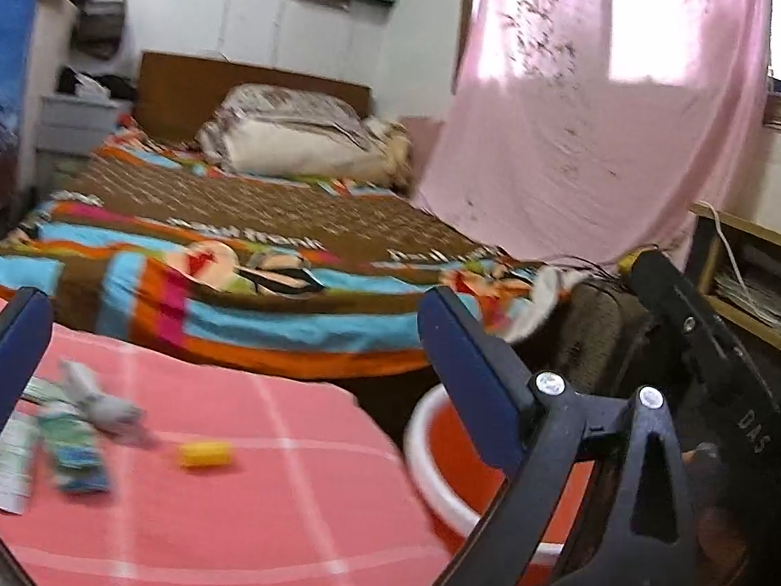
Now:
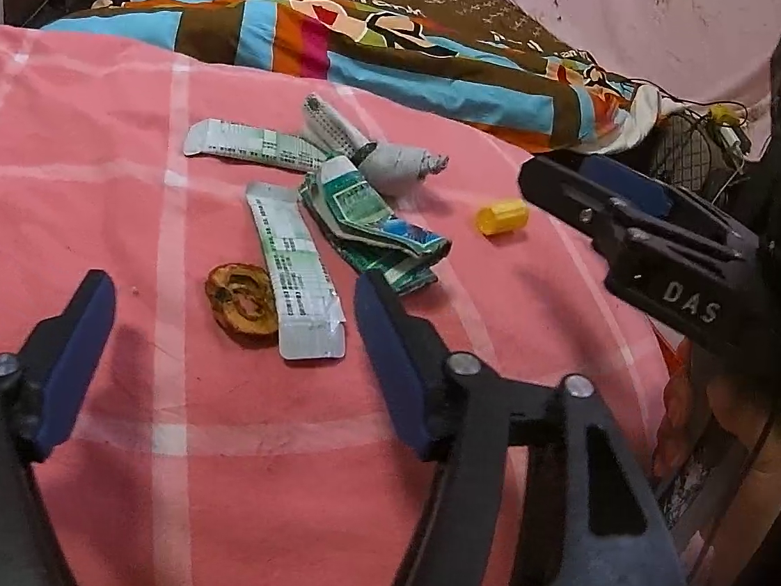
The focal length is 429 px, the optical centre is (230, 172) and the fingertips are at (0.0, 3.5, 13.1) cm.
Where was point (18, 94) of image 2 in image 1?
out of view
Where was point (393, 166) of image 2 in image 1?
[107, 413]
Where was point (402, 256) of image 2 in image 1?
[65, 468]
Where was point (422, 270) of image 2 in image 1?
[92, 480]
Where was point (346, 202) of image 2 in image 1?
[53, 431]
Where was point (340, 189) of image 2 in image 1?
[53, 423]
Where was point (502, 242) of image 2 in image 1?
[208, 473]
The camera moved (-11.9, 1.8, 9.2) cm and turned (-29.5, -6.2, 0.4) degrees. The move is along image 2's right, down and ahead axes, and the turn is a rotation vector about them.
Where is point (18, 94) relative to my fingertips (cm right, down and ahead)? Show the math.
In image 1: out of view, so can't triangulate
Depth ≈ 21.1 cm
Right of the camera ≈ -11.5 cm
Down from the camera ≈ -4.2 cm
Offset = (right, down, depth) - fingertips = (-11.5, -4.2, 21.1) - (0.0, 3.5, 13.1) = (-11.5, -7.7, 8.0) cm
Between the fingers? no
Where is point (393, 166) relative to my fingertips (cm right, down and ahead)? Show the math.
In image 1: (107, 413)
Lens distortion: too large to triangulate
Depth ≈ 17.6 cm
Right of the camera ≈ 7.1 cm
Down from the camera ≈ -0.3 cm
Offset = (right, down, depth) - fingertips = (7.1, -0.3, 17.6) - (0.0, 3.5, 13.1) = (7.1, -3.8, 4.5) cm
Between the fingers? no
